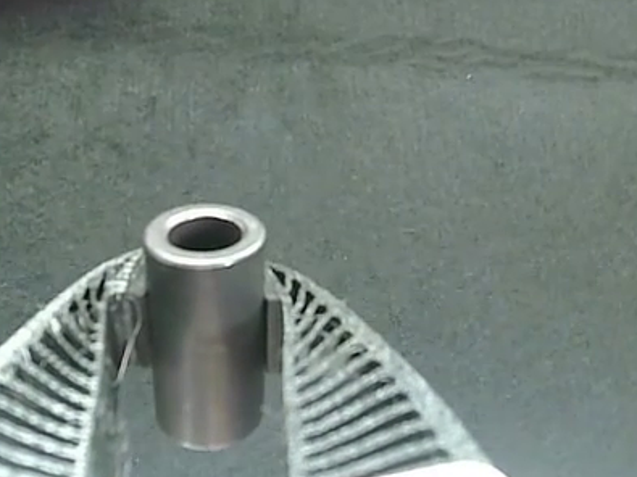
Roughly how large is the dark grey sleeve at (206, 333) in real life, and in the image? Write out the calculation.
Real size ≈ 4.2 cm
Edge pixels: (206, 203), (206, 448)
Apparent size = 448 - 203 = 245 px
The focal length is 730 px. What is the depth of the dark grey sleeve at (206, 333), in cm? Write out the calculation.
Distance = focal length * real size / apparent size = 730 * 4.2 / 245 = 12.5 cm
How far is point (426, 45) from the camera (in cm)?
32.2
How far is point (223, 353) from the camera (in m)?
0.118
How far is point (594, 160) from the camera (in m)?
0.316
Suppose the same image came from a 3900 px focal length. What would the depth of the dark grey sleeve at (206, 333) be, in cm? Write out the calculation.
Distance = focal length * real size / apparent size = 3900 * 4.2 / 245 = 66.9 cm
